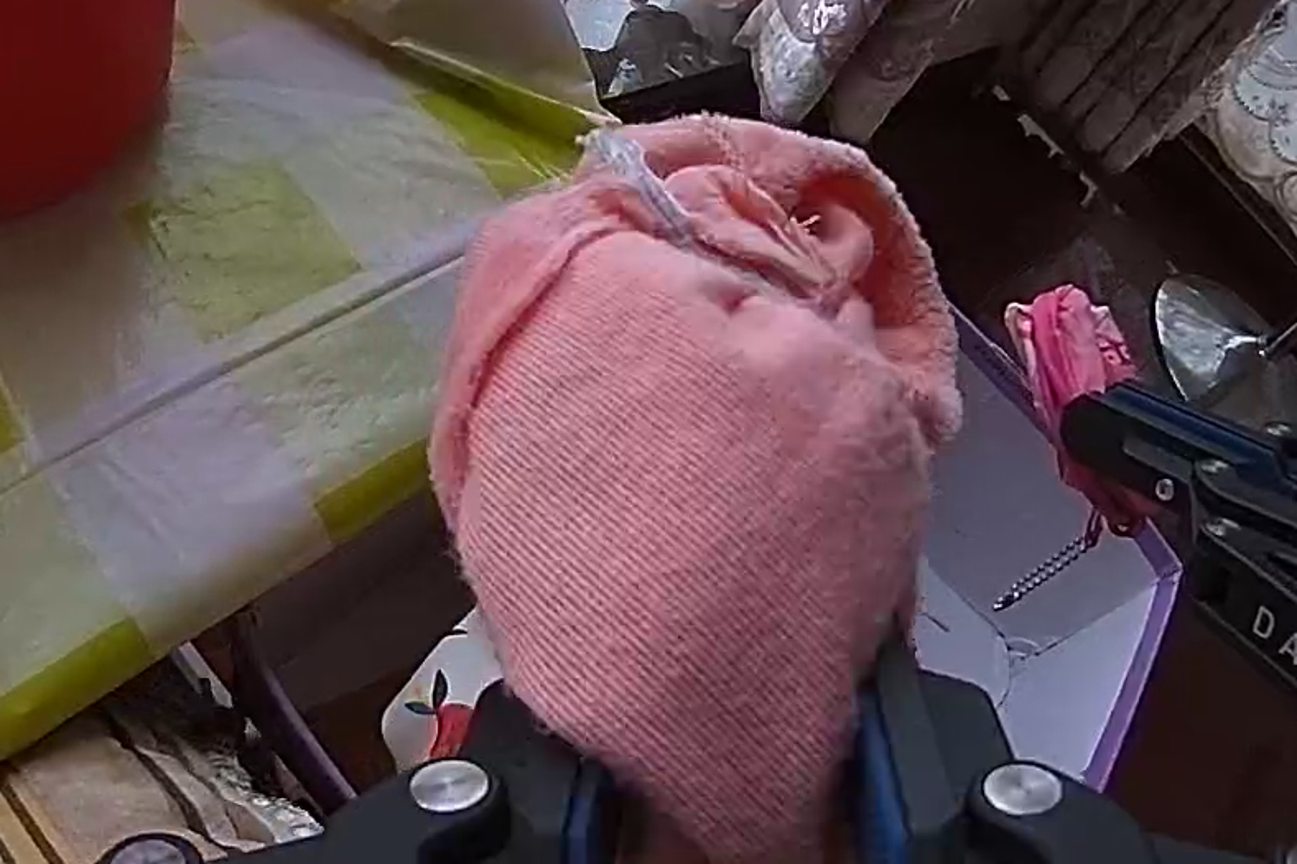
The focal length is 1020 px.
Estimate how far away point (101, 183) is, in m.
0.26
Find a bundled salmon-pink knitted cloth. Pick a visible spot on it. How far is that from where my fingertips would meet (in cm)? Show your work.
Where the fingertips would meet: at (724, 590), depth ≈ 13.1 cm
Bundled salmon-pink knitted cloth: at (685, 489), depth ≈ 9.2 cm
Forward = object depth − fingertip depth = 9.2 − 13.1 = -3.9 cm
Right of the fingertips ≈ -0.4 cm
Down from the fingertips ≈ -2.0 cm
Straight-line distance = √(forward² + right² + down²) = √((-3.9)² + (-0.4)² + (-2.0)²) = 4.4 cm
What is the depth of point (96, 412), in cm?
22.5
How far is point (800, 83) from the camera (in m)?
1.28
